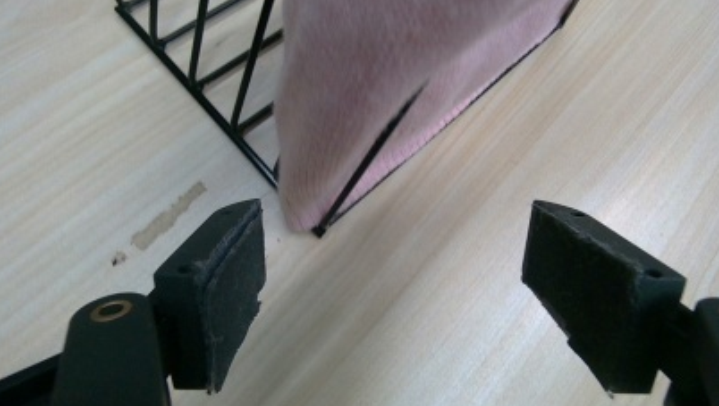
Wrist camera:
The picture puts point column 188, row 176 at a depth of 18 cm.
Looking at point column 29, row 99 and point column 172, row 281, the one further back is point column 29, row 99.
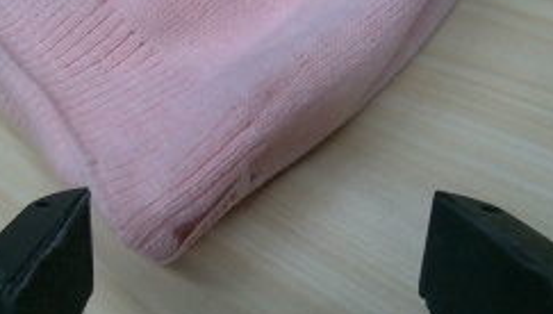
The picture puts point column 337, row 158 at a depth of 16 cm.
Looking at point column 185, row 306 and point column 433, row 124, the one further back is point column 433, row 124.
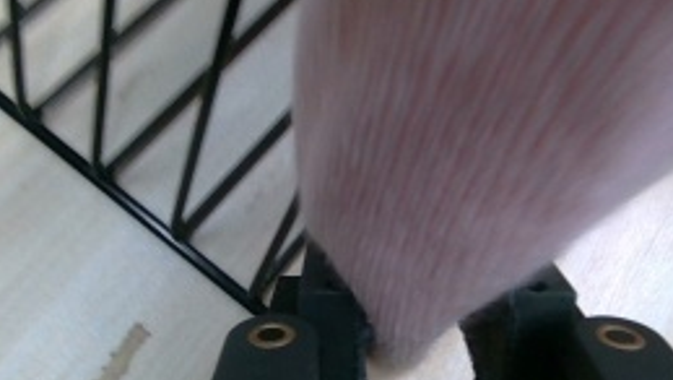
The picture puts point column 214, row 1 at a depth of 22 cm.
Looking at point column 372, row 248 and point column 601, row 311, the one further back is point column 601, row 311.
